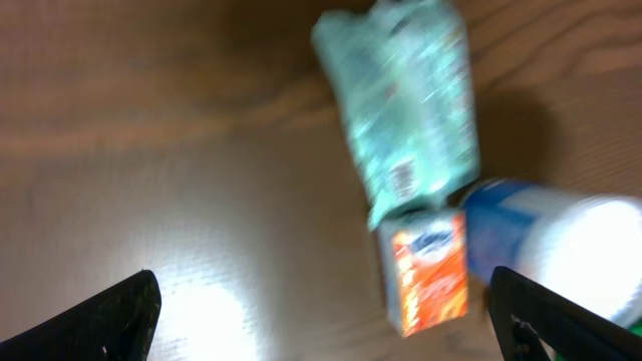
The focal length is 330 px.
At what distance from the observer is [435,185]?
8.35 inches

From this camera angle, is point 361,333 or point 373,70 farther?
point 361,333

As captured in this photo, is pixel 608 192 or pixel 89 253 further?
pixel 608 192

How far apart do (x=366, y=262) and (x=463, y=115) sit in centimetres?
11.6

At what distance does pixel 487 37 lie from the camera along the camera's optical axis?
22.2cm

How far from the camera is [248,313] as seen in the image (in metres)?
0.215

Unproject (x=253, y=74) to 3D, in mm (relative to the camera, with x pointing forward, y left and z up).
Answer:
(193, 38, 62)

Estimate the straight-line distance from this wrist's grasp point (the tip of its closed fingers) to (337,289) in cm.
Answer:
13.9

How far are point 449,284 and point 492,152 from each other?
10.0cm

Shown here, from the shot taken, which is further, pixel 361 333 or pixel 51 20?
pixel 361 333

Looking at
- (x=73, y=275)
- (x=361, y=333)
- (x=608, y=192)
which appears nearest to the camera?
(x=73, y=275)

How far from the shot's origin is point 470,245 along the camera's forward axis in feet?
0.703

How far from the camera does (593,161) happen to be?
25.9 cm

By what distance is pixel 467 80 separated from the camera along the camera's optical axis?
224 millimetres

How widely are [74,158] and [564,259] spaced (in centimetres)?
26.8

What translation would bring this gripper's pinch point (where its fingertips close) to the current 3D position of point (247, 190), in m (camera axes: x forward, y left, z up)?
(0.108, 0.044, 0.028)

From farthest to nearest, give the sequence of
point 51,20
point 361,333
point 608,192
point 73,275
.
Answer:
1. point 608,192
2. point 361,333
3. point 73,275
4. point 51,20

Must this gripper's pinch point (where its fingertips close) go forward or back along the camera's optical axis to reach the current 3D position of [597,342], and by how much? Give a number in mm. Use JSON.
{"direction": "back", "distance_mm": 35}

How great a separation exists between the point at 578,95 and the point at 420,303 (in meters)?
0.199

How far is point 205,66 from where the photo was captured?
7.34 inches

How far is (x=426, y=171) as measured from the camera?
207 millimetres

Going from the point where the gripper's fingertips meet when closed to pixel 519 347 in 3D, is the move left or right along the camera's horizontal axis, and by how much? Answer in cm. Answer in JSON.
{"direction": "right", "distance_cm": 5.2}

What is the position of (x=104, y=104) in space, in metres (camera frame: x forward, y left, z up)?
(0.178, 0.118, 0.041)

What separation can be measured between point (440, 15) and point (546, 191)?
121 mm

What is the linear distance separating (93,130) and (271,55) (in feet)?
0.355

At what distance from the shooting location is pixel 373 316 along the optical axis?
23.7cm

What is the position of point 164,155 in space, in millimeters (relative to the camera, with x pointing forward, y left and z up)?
(189, 90, 13)
